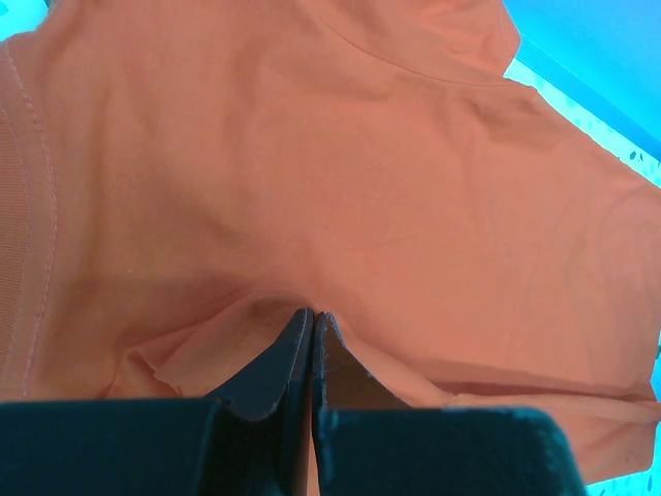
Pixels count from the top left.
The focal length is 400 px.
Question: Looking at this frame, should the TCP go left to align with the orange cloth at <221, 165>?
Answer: yes

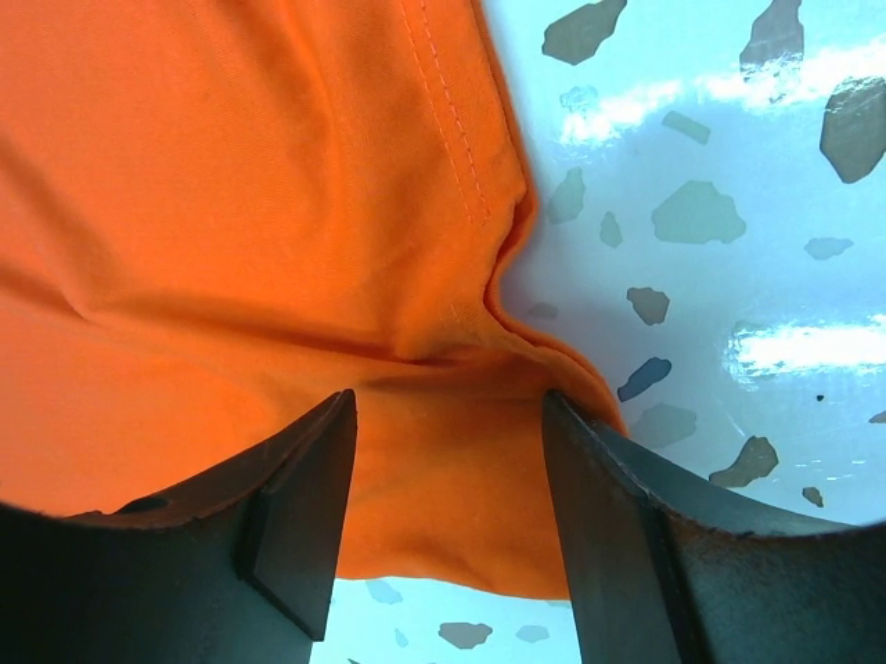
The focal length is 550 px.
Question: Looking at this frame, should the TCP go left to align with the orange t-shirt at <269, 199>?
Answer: yes

